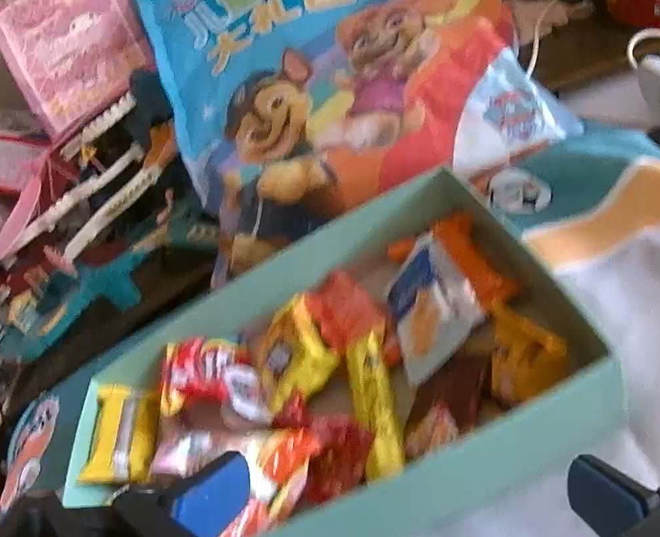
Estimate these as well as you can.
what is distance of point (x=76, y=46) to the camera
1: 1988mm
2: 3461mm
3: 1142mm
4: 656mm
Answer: 4: 656mm
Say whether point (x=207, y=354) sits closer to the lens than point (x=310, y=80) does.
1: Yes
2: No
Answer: 1: Yes
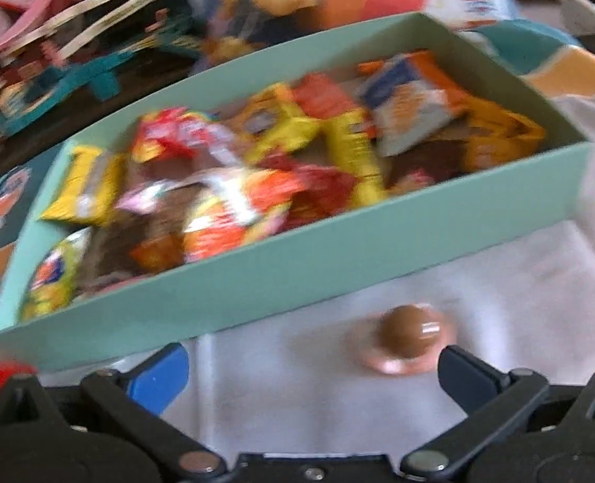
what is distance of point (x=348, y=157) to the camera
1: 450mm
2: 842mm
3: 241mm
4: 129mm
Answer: 3: 241mm
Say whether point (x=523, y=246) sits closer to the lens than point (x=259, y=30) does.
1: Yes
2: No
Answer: 1: Yes
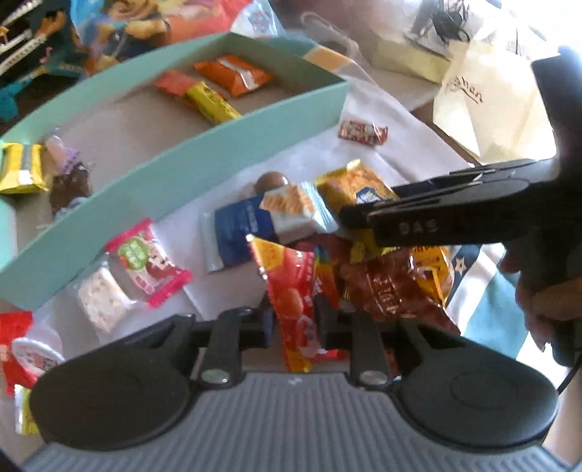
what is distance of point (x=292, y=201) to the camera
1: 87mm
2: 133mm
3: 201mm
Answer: 3: 201mm
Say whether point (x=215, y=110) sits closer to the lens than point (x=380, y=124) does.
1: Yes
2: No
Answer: 1: Yes
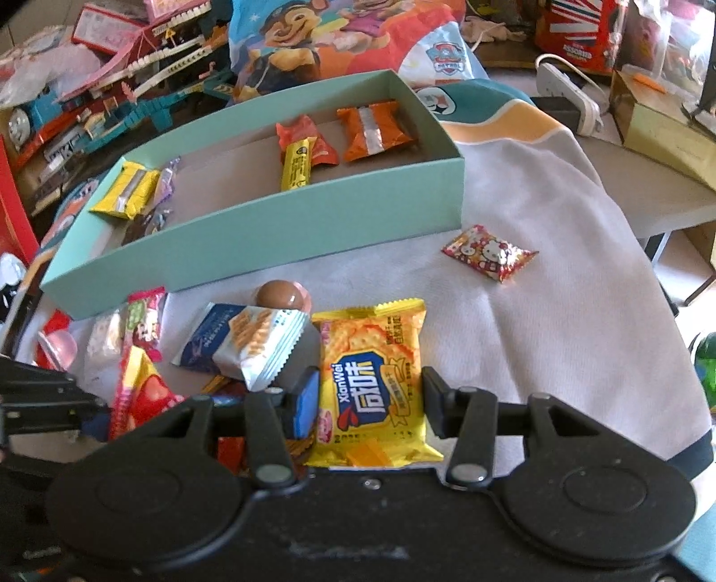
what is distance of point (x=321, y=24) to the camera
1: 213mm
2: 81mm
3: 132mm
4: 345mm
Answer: 4: 345mm
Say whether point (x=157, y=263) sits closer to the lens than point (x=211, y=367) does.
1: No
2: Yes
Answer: 1: No
